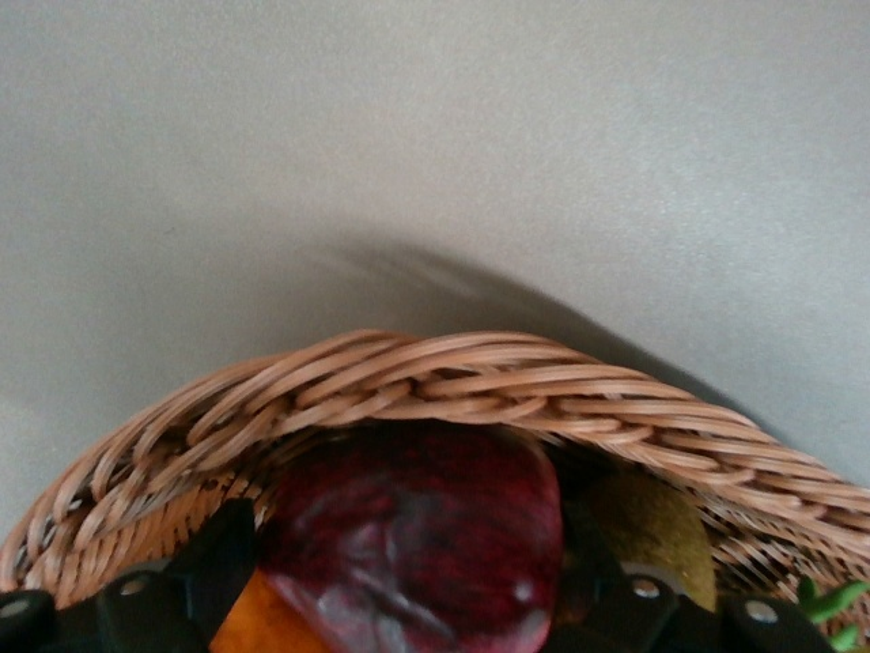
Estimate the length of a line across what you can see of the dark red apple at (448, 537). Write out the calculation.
True span: about 7.5 cm
Opposite edges: (263, 537), (562, 537)
Apparent span = 562 - 263 = 299 px
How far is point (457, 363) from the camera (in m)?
0.11
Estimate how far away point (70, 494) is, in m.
0.12
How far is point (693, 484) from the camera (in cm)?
18.2
